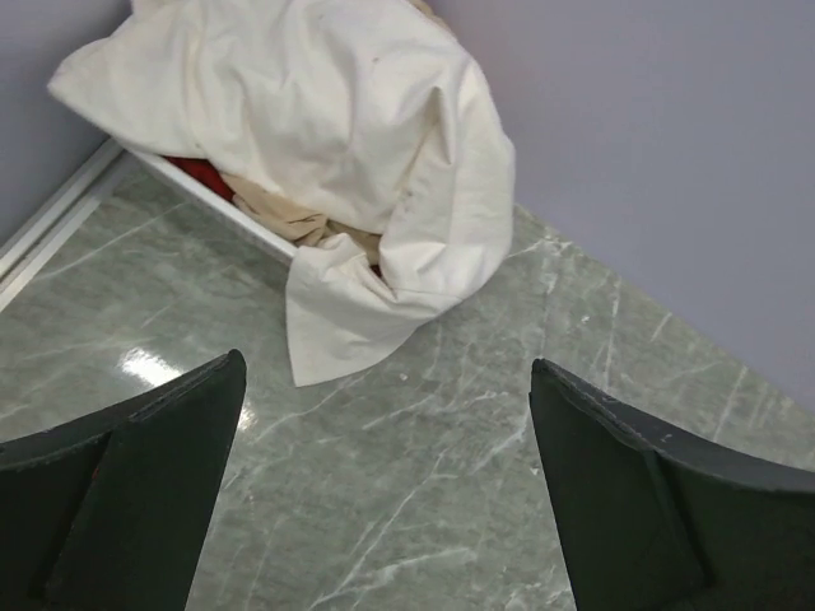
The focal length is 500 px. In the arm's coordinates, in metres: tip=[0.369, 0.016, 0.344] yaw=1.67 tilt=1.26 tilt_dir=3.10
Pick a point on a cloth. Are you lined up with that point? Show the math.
Cloth: pixel (301, 225)
Where the gripper would land if lowered vertically: (248, 445)
Offset right in the picture ~ 0.011 m
Offset up in the picture ~ 0.168 m
Picture right, in the arm's axes = (cos(yaw), sin(yaw)) = (cos(1.67), sin(1.67)) = (-0.099, 0.995)
Picture up, in the arm's axes = (-sin(yaw), cos(yaw)) = (-0.995, -0.099)
Move = offset right * picture right + offset up * picture up = 0.011 * (-0.099, 0.995) + 0.168 * (-0.995, -0.099) = (-0.168, -0.006) m
Goal = tip + move = (0.369, 0.016) + (-0.168, -0.006) = (0.201, 0.010) m
Length of the move = sqrt((-0.168)**2 + (-0.006)**2) = 0.168 m
Lined up (within 0.02 m)? 0.168 >= 0.02, so no
